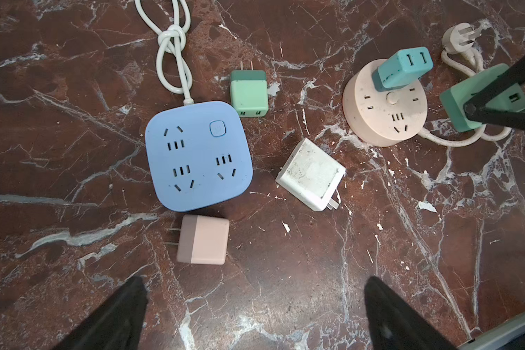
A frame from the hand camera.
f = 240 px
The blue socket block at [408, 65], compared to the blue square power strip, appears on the right side in the image.
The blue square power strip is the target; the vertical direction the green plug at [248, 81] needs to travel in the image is down.
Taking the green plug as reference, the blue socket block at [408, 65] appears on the right side in the photo.
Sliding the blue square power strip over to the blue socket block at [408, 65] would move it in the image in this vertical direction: up.
